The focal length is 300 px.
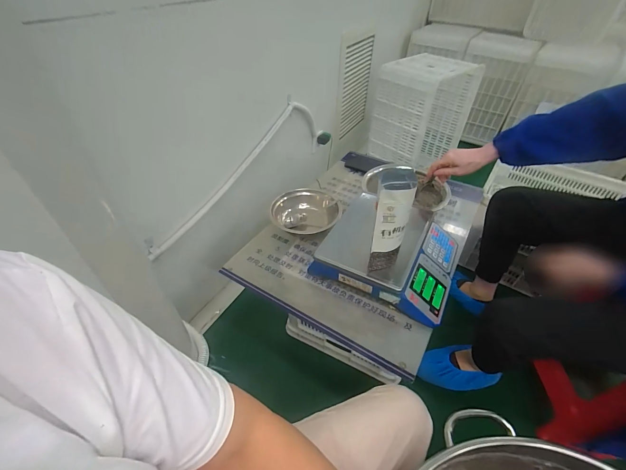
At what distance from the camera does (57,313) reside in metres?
0.159

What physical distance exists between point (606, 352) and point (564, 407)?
334 millimetres

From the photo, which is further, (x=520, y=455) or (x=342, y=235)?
(x=342, y=235)

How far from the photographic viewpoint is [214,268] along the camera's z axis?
1.082m

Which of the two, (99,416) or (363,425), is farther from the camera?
(363,425)

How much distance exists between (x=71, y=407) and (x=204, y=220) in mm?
829

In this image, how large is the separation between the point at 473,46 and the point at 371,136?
1.007 metres

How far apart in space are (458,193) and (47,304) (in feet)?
3.981

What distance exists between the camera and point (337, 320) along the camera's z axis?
2.373ft

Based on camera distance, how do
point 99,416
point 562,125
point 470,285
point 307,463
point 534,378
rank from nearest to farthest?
1. point 99,416
2. point 307,463
3. point 562,125
4. point 534,378
5. point 470,285

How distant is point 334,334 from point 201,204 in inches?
19.30

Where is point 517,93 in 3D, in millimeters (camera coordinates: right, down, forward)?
(1330, -920, 1927)

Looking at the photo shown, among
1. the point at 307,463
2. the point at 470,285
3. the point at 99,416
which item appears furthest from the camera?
the point at 470,285

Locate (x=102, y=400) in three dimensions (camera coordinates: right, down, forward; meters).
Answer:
(-0.120, 0.094, 0.169)

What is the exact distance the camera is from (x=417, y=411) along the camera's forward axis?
504mm

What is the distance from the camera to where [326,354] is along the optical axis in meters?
1.017

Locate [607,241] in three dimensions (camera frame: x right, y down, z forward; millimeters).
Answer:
(745, 17, 752)

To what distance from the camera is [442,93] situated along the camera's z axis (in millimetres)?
1604

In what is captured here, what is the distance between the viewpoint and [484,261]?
1033 millimetres

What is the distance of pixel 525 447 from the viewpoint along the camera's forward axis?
1.385 feet

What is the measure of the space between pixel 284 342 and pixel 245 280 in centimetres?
37.4

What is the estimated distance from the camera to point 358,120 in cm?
171.8
